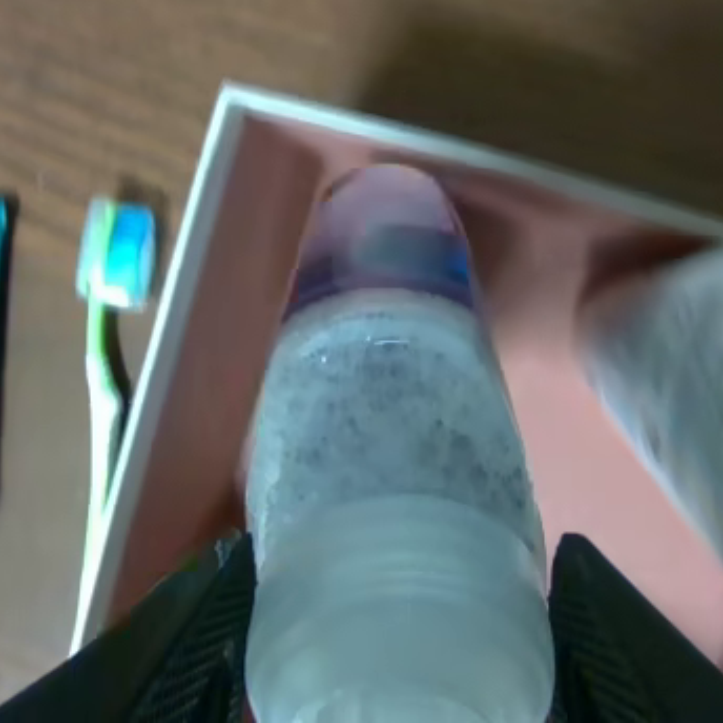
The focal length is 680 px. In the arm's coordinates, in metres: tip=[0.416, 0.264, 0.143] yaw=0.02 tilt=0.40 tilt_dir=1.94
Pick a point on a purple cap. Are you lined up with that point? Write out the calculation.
Purple cap: at (389, 471)
Where the gripper would land: (391, 592)
Error right in the picture ≈ 0.002 m
Error up in the picture ≈ 0.020 m
Picture right, in the arm's axes = (cos(yaw), sin(yaw)) = (cos(0.02), sin(0.02)) = (1.000, 0.020)
Picture up, in the arm's axes = (-sin(yaw), cos(yaw)) = (-0.020, 1.000)
Move = error right * picture right + error up * picture up = 0.002 * (1.000, 0.020) + 0.020 * (-0.020, 1.000) = (0.002, 0.020) m
Goal = tip + move = (0.416, 0.264) + (0.002, 0.020) = (0.418, 0.284) m
Distance to move = sqrt(0.002^2 + 0.020^2) = 0.02010 m
Lined up (within 0.02 m)? 0.02010 >= 0.02, so no
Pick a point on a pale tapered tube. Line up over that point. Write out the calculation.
Pale tapered tube: at (394, 429)
Where the gripper would land: (391, 592)
Error right in the picture ≈ 0.001 m
Error up in the picture ≈ 0.024 m
Picture right, in the arm's axes = (cos(yaw), sin(yaw)) = (cos(0.02), sin(0.02)) = (1.000, 0.020)
Picture up, in the arm's axes = (-sin(yaw), cos(yaw)) = (-0.020, 1.000)
Move = error right * picture right + error up * picture up = 0.001 * (1.000, 0.020) + 0.024 * (-0.020, 1.000) = (0.001, 0.024) m
Goal = tip + move = (0.416, 0.264) + (0.001, 0.024) = (0.417, 0.288) m
Distance to move = sqrt(0.001^2 + 0.024^2) = 0.024 m
Lined up already (within 0.02 m)? 0.024 >= 0.02, so no
